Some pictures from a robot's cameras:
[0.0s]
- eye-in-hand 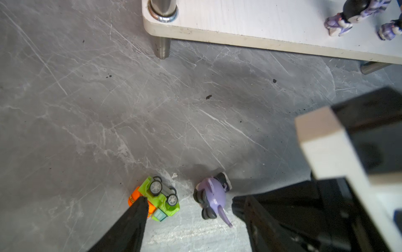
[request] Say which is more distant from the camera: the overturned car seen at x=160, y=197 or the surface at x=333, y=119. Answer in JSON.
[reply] {"answer": "overturned car seen at x=160, y=197"}
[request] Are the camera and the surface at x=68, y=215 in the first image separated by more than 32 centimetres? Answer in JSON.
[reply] {"answer": false}
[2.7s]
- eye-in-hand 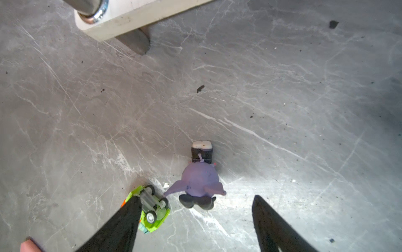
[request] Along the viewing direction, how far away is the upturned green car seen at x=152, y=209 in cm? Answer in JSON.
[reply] {"answer_cm": 15.0}
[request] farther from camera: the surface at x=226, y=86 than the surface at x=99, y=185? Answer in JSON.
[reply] {"answer": false}
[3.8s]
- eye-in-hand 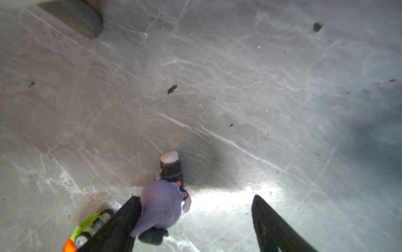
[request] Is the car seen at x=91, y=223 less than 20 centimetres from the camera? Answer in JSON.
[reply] {"answer": true}
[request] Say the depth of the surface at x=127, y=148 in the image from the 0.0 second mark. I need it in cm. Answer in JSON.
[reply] {"answer_cm": 17.3}
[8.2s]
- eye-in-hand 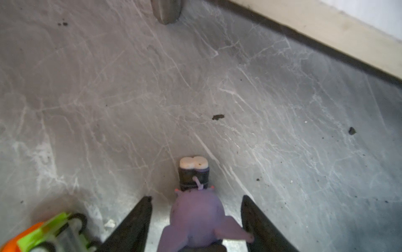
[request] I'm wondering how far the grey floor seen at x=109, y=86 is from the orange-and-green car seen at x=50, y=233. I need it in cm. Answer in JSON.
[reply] {"answer_cm": 9.4}
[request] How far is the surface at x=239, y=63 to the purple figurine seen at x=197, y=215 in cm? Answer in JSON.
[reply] {"answer_cm": 11.3}
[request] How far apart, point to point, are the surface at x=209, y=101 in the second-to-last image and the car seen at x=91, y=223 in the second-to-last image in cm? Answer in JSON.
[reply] {"answer_cm": 14.2}
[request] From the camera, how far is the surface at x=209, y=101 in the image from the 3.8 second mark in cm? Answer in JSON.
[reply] {"answer_cm": 12.7}
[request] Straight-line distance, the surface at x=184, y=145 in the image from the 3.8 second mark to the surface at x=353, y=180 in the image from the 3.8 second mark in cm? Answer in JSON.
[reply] {"answer_cm": 15.1}
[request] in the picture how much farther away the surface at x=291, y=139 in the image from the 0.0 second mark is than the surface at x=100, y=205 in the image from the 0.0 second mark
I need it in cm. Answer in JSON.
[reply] {"answer_cm": 8.3}
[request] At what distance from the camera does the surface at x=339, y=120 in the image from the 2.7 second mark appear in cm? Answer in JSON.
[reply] {"answer_cm": 12.7}
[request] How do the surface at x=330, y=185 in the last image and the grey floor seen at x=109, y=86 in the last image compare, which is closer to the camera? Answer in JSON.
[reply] {"answer": "grey floor seen at x=109, y=86 in the last image"}
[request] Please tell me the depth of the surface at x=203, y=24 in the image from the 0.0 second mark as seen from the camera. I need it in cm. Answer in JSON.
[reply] {"answer_cm": 15.5}
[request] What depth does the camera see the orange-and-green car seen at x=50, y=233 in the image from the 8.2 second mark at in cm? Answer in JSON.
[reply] {"answer_cm": 8.4}
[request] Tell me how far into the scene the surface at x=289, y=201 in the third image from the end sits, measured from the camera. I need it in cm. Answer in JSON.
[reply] {"answer_cm": 13.7}
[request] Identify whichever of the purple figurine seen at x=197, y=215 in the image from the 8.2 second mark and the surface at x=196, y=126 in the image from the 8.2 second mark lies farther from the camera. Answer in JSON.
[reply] {"answer": "surface at x=196, y=126 in the image from the 8.2 second mark"}
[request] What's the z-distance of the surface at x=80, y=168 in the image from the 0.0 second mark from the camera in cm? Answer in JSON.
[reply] {"answer_cm": 15.7}
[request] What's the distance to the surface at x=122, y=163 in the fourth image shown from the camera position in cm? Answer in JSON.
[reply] {"answer_cm": 11.0}
